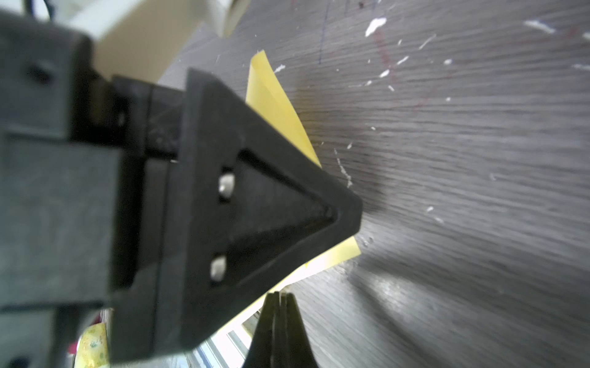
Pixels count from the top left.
What's the distance from my viewpoint to the spot at column 482, row 66, in centimeters?
8.1

Please tell me whether the spot at column 514, row 241 or the spot at column 355, row 95 is farther from the camera.
spot at column 355, row 95

How far back from the lens is the spot at column 526, row 81, in centimeters?
7.3

how far is the spot at column 422, row 294 from the spot at column 355, row 95 in real life
In centimeters, please.
9.8

how far is the spot at column 526, row 81 from the spot at column 514, row 241 in real life
In centimeters, please.
5.3

